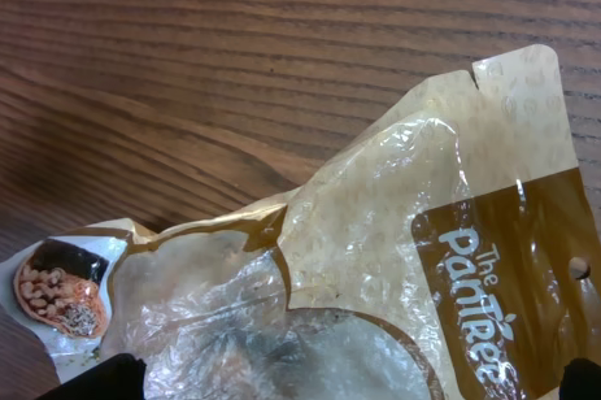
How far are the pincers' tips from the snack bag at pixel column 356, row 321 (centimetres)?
The straight-line distance between the gripper tips and the snack bag at pixel column 356, row 321 is 5.1 centimetres.
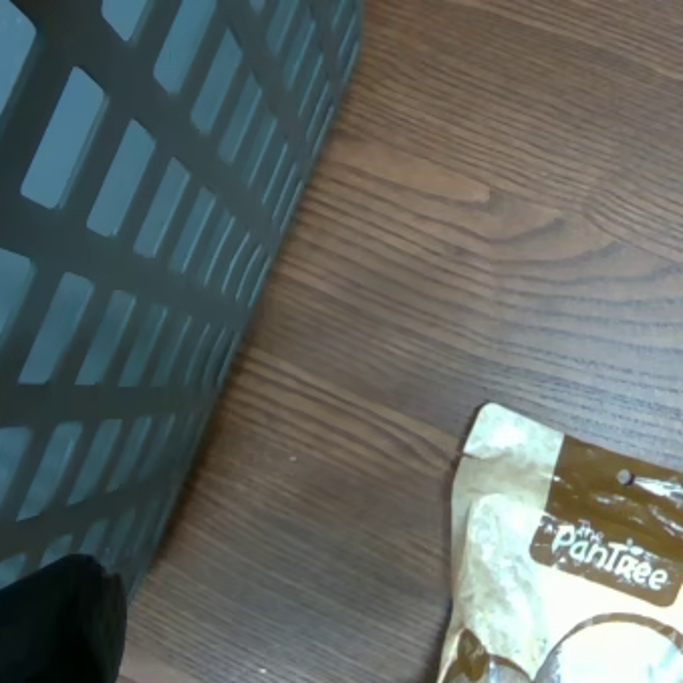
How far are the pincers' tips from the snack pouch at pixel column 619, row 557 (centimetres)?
The straight-line distance between the gripper tips and the snack pouch at pixel column 619, row 557 is 23.0 centimetres.
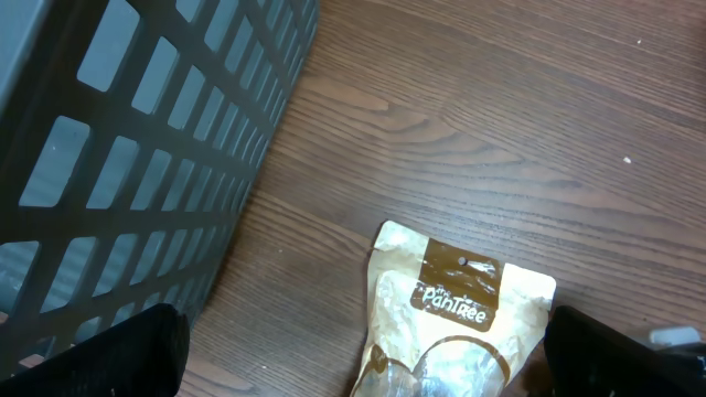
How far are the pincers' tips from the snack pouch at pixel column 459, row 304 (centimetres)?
The straight-line distance between the gripper tips and the snack pouch at pixel column 459, row 304 is 23.0 centimetres.
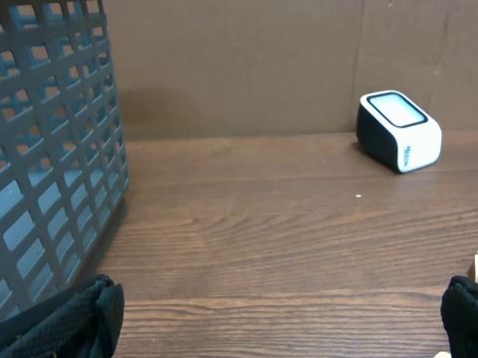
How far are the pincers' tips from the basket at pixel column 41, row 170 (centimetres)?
The straight-line distance between the gripper tips and the basket at pixel column 41, row 170 is 21.7 centimetres.
